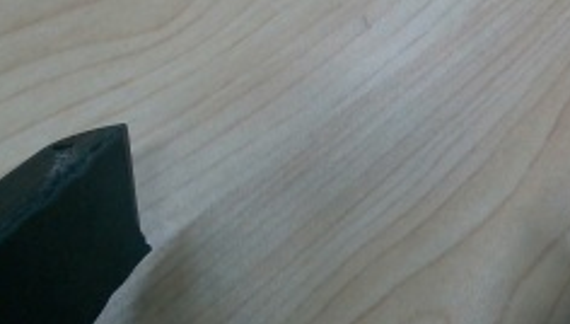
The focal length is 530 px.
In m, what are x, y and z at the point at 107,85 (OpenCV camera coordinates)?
(-0.041, -0.018, 0.127)

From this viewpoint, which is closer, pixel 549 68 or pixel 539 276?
pixel 539 276

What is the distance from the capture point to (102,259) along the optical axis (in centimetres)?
8.2

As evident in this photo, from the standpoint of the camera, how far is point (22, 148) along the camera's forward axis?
0.397 ft

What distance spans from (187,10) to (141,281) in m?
0.068

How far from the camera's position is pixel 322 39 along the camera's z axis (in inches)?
5.04

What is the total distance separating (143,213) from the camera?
11.2 centimetres

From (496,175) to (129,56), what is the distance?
0.090 meters

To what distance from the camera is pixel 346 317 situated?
0.100 meters

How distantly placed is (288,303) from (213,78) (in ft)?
0.181

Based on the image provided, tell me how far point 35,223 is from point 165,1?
85mm

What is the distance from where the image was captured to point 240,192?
112mm

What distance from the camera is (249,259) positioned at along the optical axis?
0.348ft

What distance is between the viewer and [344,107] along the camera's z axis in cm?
11.9

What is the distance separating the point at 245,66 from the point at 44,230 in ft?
0.224

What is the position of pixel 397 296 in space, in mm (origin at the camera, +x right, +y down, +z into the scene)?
(22, 26, 100)

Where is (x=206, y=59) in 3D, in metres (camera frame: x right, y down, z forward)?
(-0.019, -0.025, 0.128)

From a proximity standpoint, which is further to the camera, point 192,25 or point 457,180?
point 192,25

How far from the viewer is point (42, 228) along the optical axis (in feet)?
0.225

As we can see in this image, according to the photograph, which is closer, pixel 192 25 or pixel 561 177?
pixel 561 177

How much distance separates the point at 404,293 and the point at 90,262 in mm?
56
